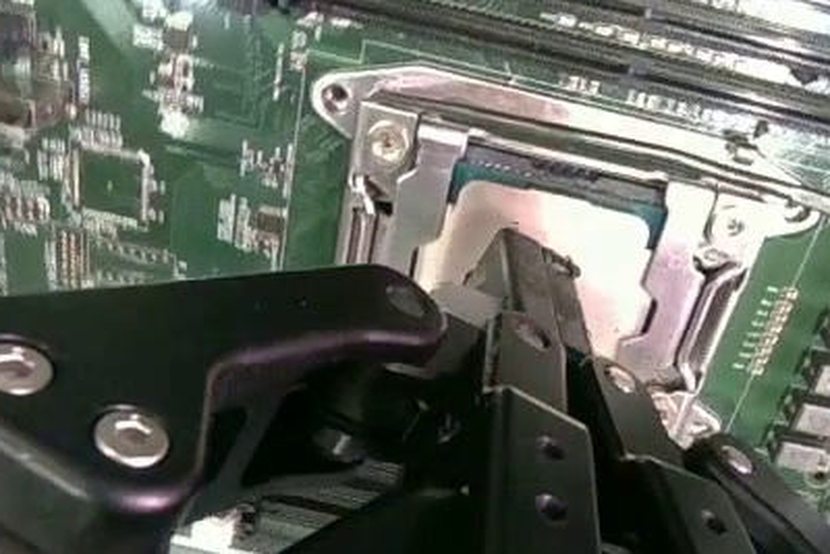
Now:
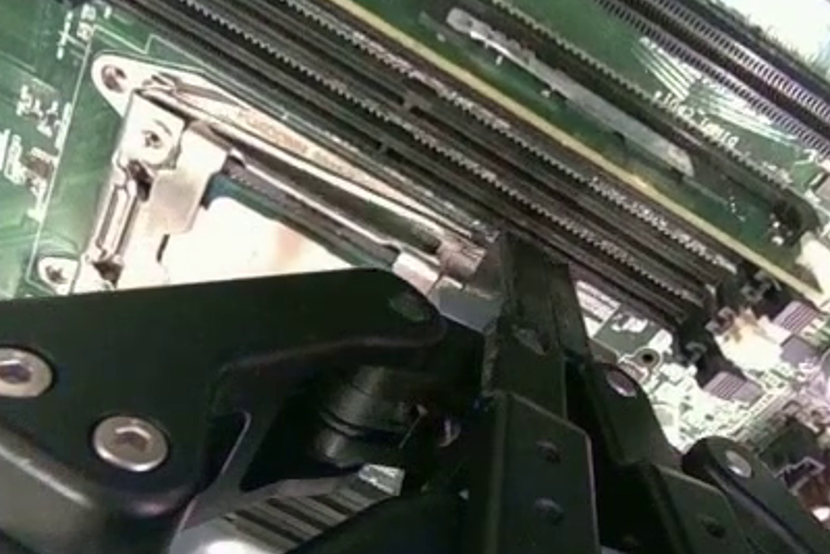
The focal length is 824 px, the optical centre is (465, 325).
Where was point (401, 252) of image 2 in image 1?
[668, 185]
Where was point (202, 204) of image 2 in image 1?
[449, 200]
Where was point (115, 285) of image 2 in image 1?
hidden
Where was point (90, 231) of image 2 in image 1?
hidden
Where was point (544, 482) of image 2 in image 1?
on the gripper
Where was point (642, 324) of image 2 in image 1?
out of view
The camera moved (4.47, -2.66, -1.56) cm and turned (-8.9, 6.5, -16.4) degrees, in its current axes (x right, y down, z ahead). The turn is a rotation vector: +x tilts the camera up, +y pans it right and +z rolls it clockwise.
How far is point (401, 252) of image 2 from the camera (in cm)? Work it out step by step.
Match in image 1: (668, 185)
Lens distortion: small
Without the rotation = (668, 185) rotated by (8.9, -6.5, 16.4) degrees = (627, 107)
Shift in x = 627 - 401 = 226 px
Pixels from centre = 627 - 465 = 162 px
Depth = (focal length · move right - pixels from centre · move ahead) / shift = (824 · 4.47 - 162 · (-1.56)) / 226 = (3683.28 - (-252.72)) / 226 = 3936 / 226 = 17.4 cm
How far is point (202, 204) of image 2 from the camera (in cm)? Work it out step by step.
Match in image 1: (449, 200)
Lens distortion: small
Without the rotation = (449, 200) rotated by (8.9, -6.5, 16.4) degrees = (410, 52)
Shift in x = 410 - 202 = 208 px
Pixels from centre = 410 - 465 = -55 px
Depth = (focal length · move right - pixels from centre · move ahead) / shift = (824 · 4.47 - (-55) · (-1.56)) / 208 = (3683.28 - 85.8) / 208 = 3597.48 / 208 = 17.3 cm
